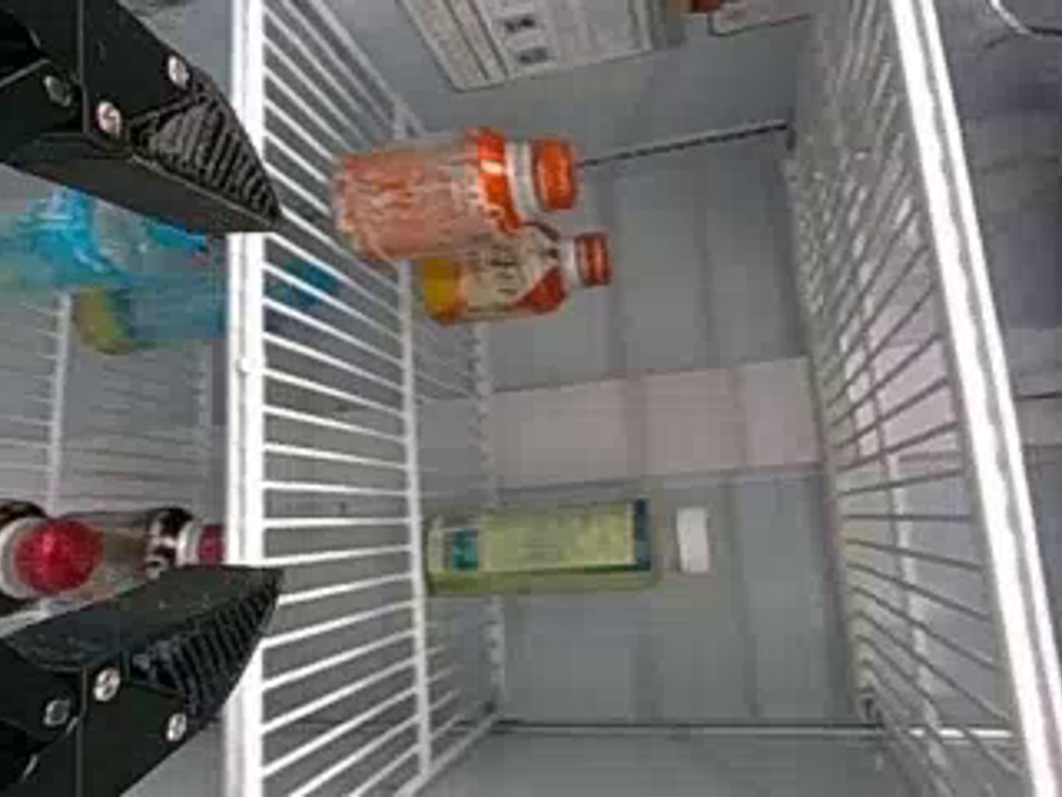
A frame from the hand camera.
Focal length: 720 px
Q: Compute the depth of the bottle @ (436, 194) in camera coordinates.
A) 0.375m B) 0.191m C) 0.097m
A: A
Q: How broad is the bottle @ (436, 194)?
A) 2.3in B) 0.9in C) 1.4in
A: A
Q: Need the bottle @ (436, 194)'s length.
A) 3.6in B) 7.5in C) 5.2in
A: C
